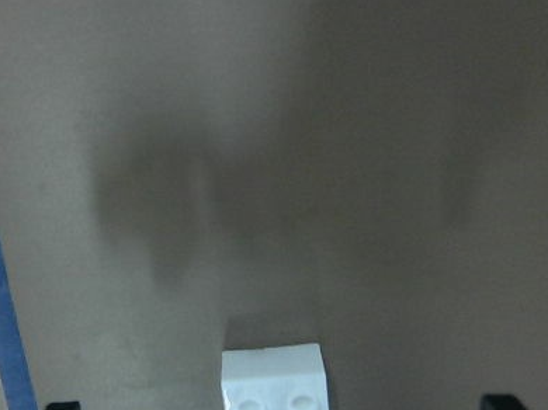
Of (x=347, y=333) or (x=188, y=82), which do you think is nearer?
(x=188, y=82)

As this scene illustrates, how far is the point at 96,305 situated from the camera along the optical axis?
0.212 meters

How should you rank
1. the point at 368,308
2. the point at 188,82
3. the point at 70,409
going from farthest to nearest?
the point at 368,308, the point at 188,82, the point at 70,409

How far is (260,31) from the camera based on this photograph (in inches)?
7.56

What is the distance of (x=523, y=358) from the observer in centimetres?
22.4

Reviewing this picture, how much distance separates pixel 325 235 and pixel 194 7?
8.1cm

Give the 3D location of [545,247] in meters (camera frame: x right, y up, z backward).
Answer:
(0.086, -0.013, -0.214)

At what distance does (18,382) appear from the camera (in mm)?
218

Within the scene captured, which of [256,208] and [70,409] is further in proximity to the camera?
[256,208]

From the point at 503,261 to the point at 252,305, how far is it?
82 mm

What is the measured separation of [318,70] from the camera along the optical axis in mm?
196

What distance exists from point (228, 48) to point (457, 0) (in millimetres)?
69

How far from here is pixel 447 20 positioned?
194 mm

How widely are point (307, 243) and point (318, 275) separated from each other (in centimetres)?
1.2

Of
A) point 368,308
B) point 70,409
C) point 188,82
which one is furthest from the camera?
point 368,308

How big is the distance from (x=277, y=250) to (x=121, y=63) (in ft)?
0.250

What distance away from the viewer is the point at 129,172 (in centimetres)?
20.1

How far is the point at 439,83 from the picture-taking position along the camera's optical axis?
0.651 ft

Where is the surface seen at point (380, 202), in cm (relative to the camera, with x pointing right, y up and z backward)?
(3.3, 0.1, -20.7)

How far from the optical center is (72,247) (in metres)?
0.207

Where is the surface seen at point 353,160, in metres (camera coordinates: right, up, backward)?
(0.024, 0.014, -0.203)

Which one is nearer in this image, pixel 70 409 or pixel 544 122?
pixel 70 409

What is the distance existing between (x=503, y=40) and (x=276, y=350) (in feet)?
0.390
